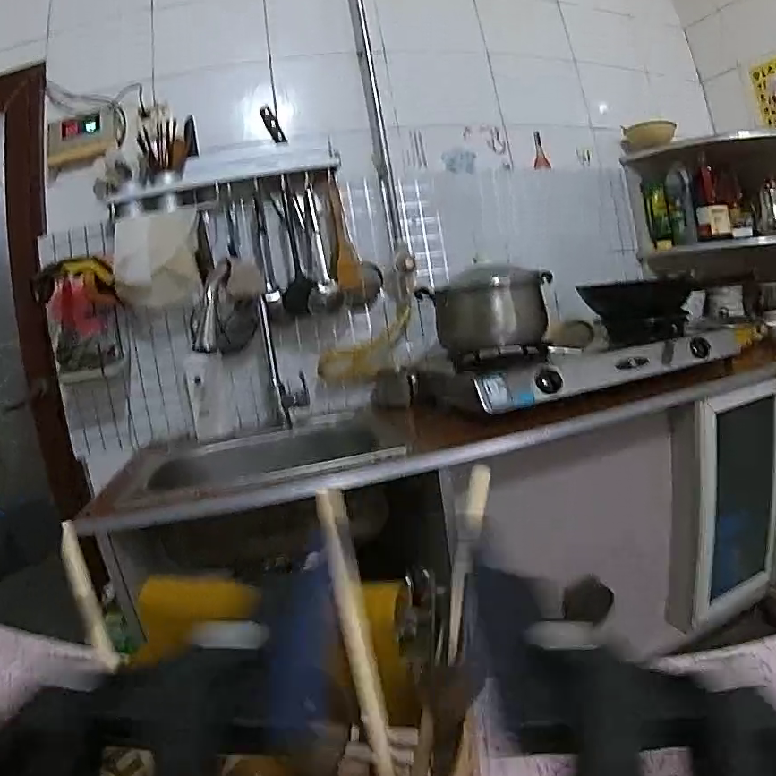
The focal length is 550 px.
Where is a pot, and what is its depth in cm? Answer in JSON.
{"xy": [493, 306], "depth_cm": 109.3}
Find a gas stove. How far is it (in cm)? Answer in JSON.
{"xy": [549, 375], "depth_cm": 100.7}
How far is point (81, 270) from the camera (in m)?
1.08
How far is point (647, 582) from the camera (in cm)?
114.3
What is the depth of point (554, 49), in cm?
150.3
